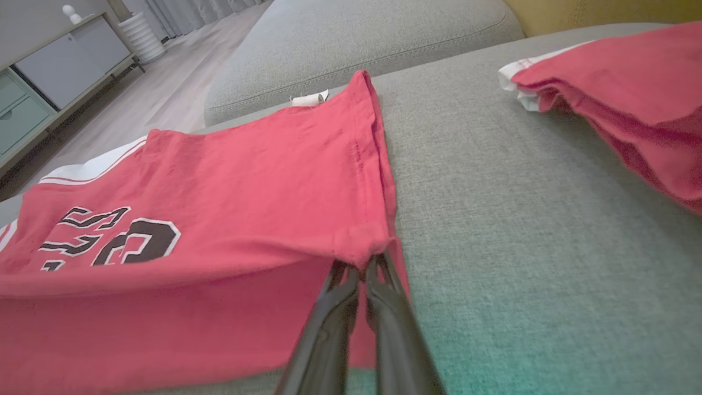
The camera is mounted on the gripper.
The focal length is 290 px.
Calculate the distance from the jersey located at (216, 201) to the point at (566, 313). Around 20.8cm
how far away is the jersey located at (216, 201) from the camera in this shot Around 20.6cm
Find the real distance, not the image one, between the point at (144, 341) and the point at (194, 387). Around 4.0cm
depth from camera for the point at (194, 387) Around 12.7cm
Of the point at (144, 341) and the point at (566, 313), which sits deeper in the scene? The point at (144, 341)
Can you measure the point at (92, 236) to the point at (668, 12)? Around 63.3cm
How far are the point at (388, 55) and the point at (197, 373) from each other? Around 44.3cm
